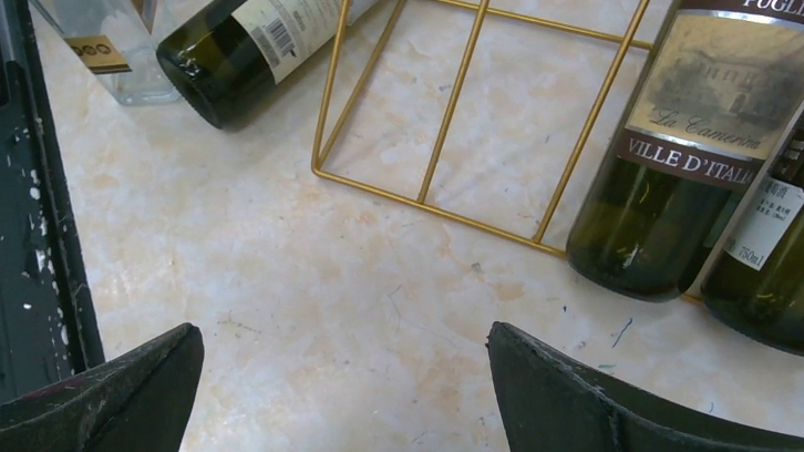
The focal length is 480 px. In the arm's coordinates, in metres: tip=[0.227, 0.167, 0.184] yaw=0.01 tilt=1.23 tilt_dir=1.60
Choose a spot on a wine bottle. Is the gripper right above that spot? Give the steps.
Wine bottle: pixel (763, 288)
Going straight down, the gripper lands at: (361, 396)
Gap right in the picture ≈ 0.219 m
Gap up in the picture ≈ 0.048 m
Picture right, in the arm's axes = (cos(yaw), sin(yaw)) = (cos(0.01), sin(0.01)) = (1.000, 0.010)
Picture up, in the arm's axes = (-sin(yaw), cos(yaw)) = (-0.010, 1.000)
Move = gap right × picture right + gap up × picture up = 0.219 × (1.000, 0.010) + 0.048 × (-0.010, 1.000) = (0.219, 0.050) m
Target = tip + move = (0.227, 0.167) + (0.219, 0.050) = (0.446, 0.217) m
Length of the move = √(0.219² + 0.050²) = 0.225 m
Lined up (within 0.02 m)? 0.225 ≥ 0.02, so no
